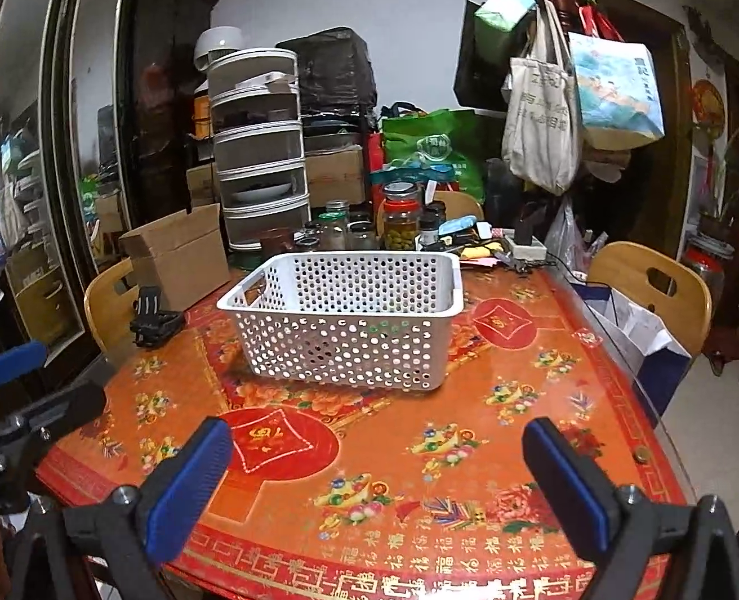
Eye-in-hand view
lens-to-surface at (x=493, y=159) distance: 125 cm
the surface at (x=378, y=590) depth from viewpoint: 21 cm
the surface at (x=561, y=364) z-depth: 45 cm
